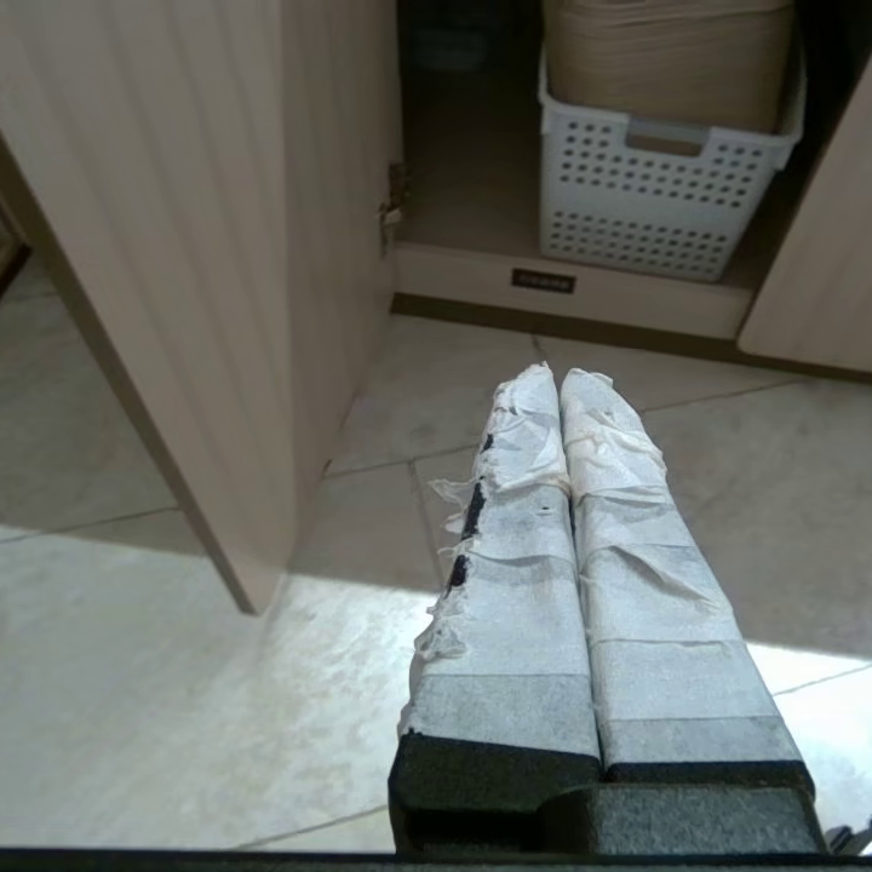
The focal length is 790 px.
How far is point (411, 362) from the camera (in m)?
0.914
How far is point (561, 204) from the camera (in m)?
0.851
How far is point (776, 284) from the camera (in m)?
0.799
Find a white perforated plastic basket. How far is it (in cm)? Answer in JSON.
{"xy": [643, 210], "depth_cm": 83.4}
